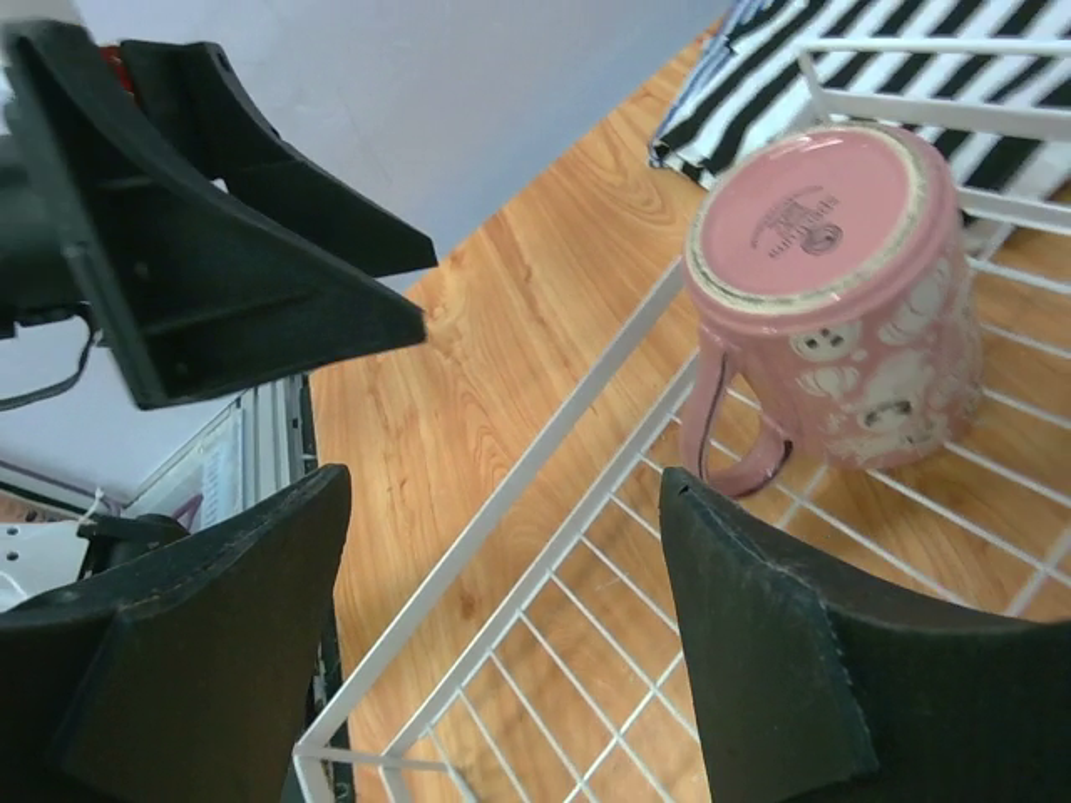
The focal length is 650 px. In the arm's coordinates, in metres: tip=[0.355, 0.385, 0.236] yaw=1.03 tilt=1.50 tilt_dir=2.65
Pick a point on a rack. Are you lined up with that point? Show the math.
Rack: pixel (614, 723)
Spot straight below the gripper: (771, 671)
Offset right in the image: about -0.084 m
Offset up in the image: about -0.014 m
Image right, in the arm's axes = (cos(yaw), sin(yaw)) = (cos(1.03), sin(1.03)) = (0.515, 0.857)
Image up, in the arm's axes = (-sin(yaw), cos(yaw)) = (-0.857, 0.515)
Move = offset right * image right + offset up * image up = -0.084 * (0.515, 0.857) + (-0.014) * (-0.857, 0.515) = (-0.031, -0.079) m
New position = tip + move = (0.355, 0.385) + (-0.031, -0.079) = (0.324, 0.306) m
Length of the move = sqrt((-0.031)^2 + (-0.079)^2) = 0.085 m
Lined up (within 0.02 m)? 0.085 >= 0.02, so no
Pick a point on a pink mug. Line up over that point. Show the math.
Pink mug: pixel (827, 271)
Spot straight below the gripper: (771, 671)
Offset right in the image: about 0.078 m
Offset up in the image: about 0.074 m
Image right, in the arm's axes = (cos(yaw), sin(yaw)) = (cos(1.03), sin(1.03)) = (0.515, 0.857)
Image up, in the arm's axes = (-sin(yaw), cos(yaw)) = (-0.857, 0.515)
Move = offset right * image right + offset up * image up = 0.078 * (0.515, 0.857) + 0.074 * (-0.857, 0.515) = (-0.023, 0.105) m
New position = tip + move = (0.355, 0.385) + (-0.023, 0.105) = (0.332, 0.490) m
Length of the move = sqrt((-0.023)^2 + 0.105^2) = 0.107 m
Lined up before moving (within 0.02 m)? 0.107 >= 0.02, so no
